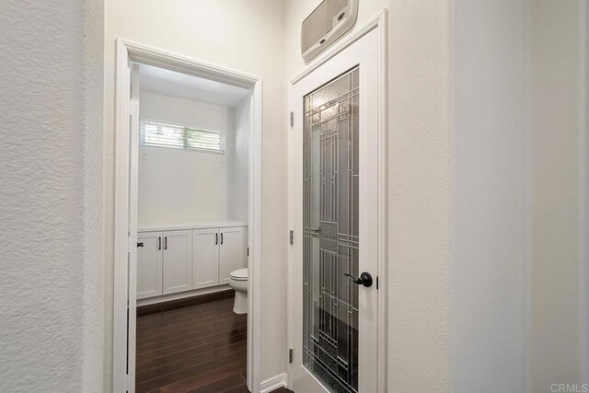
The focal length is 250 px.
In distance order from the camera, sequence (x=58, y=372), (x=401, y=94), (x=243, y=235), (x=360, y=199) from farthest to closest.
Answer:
(x=243, y=235), (x=360, y=199), (x=401, y=94), (x=58, y=372)

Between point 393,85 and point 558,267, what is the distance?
3.39 feet

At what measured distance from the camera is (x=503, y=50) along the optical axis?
3.43 ft

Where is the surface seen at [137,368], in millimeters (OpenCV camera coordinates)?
(-1283, 1407, 2006)

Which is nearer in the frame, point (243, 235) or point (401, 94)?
point (401, 94)

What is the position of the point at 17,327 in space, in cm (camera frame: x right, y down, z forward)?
(-35, 17, 31)

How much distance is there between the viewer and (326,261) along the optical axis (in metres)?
1.54

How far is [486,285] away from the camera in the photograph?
0.99 meters

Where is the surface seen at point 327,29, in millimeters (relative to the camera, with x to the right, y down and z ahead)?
(192, -981, 1444)

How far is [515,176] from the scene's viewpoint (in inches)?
42.6

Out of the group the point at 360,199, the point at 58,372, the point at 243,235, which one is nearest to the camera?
the point at 58,372

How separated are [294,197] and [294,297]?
74 cm

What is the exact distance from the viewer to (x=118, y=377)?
134 cm

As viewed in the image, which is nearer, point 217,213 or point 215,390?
point 215,390

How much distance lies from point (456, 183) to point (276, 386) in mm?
1877

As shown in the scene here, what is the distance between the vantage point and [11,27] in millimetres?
310

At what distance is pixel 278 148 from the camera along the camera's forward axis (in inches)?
74.2

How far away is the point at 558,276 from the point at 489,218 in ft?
1.32

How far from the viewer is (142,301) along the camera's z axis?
305 cm

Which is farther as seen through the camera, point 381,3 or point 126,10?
point 126,10

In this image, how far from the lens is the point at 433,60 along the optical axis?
889 millimetres

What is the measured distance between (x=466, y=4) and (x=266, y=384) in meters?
2.40

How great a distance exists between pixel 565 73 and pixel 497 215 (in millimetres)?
646
